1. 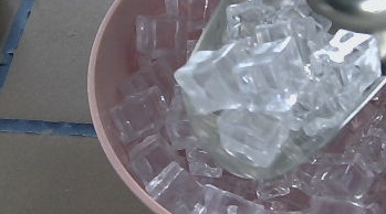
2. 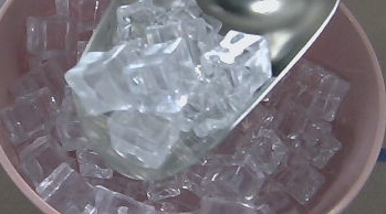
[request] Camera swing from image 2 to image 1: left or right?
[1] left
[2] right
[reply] 1
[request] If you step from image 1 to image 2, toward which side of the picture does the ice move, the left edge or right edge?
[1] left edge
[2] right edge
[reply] 1
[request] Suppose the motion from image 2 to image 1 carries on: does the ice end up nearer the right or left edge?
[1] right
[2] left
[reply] 1
